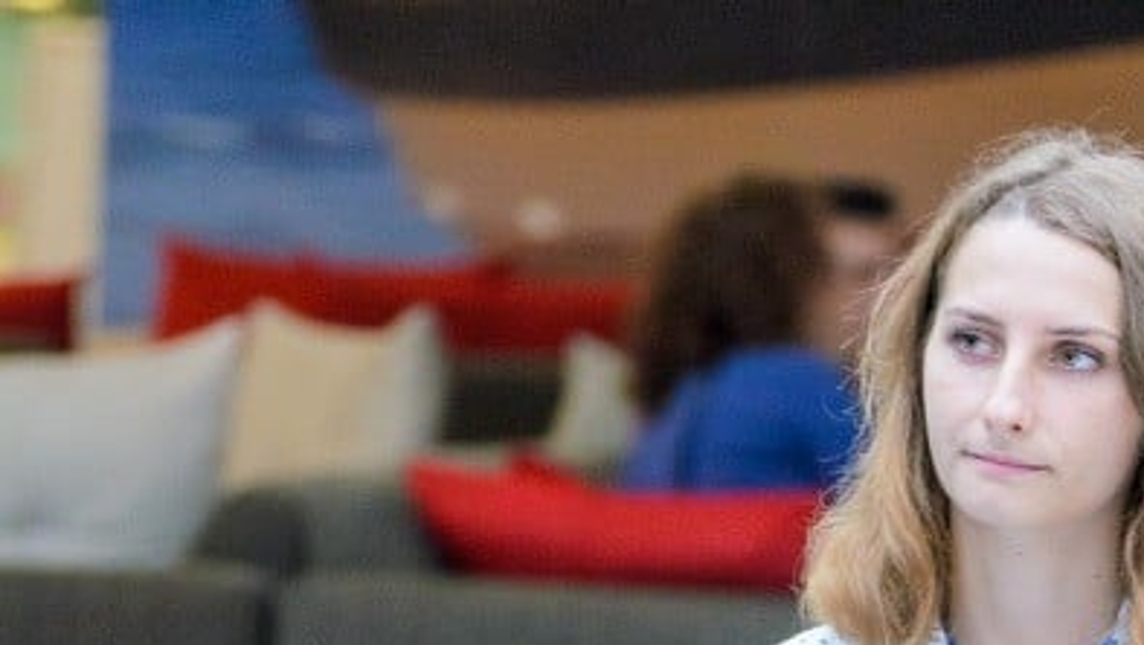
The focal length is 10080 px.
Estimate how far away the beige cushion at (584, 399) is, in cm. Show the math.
Opposite edges: (612, 345), (581, 473)
True size ~ 28.0 cm
Apparent size = sqrt((612 - 581)**2 + (473 - 345)**2) = 132 px
Distance from the camera = focal length * true size / apparent size = 10080 * 28.0 / 132 = 2138.2 cm
